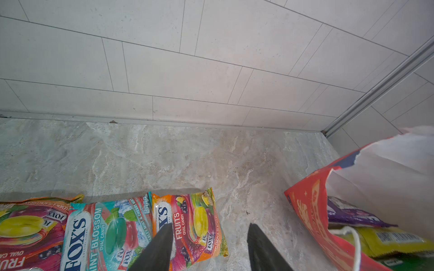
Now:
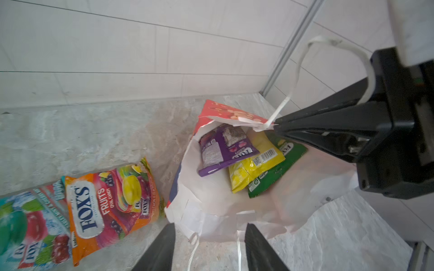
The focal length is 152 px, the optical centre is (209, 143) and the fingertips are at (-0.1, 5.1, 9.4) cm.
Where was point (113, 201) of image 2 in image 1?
[185, 228]
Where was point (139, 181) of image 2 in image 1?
[207, 213]
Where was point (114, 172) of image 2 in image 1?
[187, 199]
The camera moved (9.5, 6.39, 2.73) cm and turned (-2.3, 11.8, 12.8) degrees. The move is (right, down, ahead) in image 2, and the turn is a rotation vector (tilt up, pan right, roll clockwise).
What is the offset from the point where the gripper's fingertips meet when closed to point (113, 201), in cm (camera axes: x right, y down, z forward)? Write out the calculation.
Same point in image 1: (185, 228)
Lens distortion: small
Corrected for the turn = (185, 228) rotated by (2.3, -11.8, -12.8) degrees = (172, 230)
Shift in x = 172 - 113 = 59 px
Pixels from centre = 172 - 209 = -37 px
Depth = (focal length * move right - pixels from centre * move ahead) / shift = (152 * 9.5 - (-37) * 2.73) / 59 = (1444 - (-101.01)) / 59 = 1545.01 / 59 = 26.2 cm
Right of the camera: about -16.6 cm
Down from the camera: about 9.2 cm
From the fingertips = (right, down, depth) - fingertips = (-16.6, 9.2, 26.2) - (-0.1, 5.1, 9.4) = (-16.5, 4.1, 16.8) cm
Between the fingers? no
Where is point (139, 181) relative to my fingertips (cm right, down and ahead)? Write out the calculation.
Same point in image 1: (207, 213)
Lens distortion: small
Corrected for the turn = (207, 213) rotated by (2.3, -11.8, -12.8) degrees = (191, 209)
Shift in x = 191 - 139 = 52 px
Pixels from centre = 191 - 209 = -18 px
Depth = (focal length * move right - pixels from centre * move ahead) / shift = (152 * 9.5 - (-18) * 2.73) / 52 = (1444 - (-49.14)) / 52 = 1493.14 / 52 = 28.7 cm
Right of the camera: about -13.3 cm
Down from the camera: about 6.5 cm
From the fingertips = (right, down, depth) - fingertips = (-13.3, 6.5, 28.7) - (-0.1, 5.1, 9.4) = (-13.2, 1.4, 19.3) cm
Between the fingers? no
